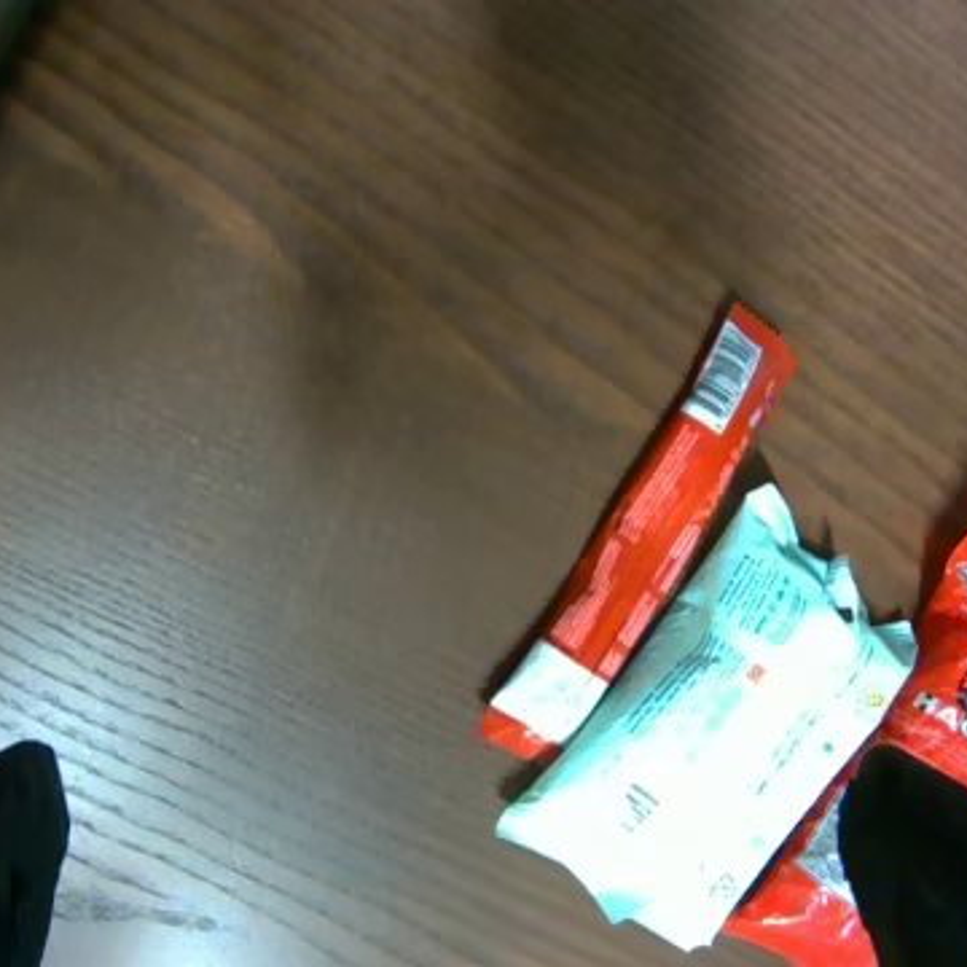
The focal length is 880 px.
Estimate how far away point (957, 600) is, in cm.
27.7
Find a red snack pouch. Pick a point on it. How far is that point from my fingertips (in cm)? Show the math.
Where the fingertips would meet: at (438, 794), depth ≈ 9.5 cm
Red snack pouch: at (621, 581), depth ≈ 26.8 cm
Ahead = object depth - fingertip depth = 26.8 - 9.5 = 17.3 cm
Right of the fingertips ≈ 5.4 cm
Down from the fingertips ≈ -0.4 cm
Total distance = √(ahead² + right² + down²) = √(17.3² + 5.4² + (-0.4)²) = 18.1 cm
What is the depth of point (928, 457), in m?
0.296
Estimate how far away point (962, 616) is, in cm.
27.4
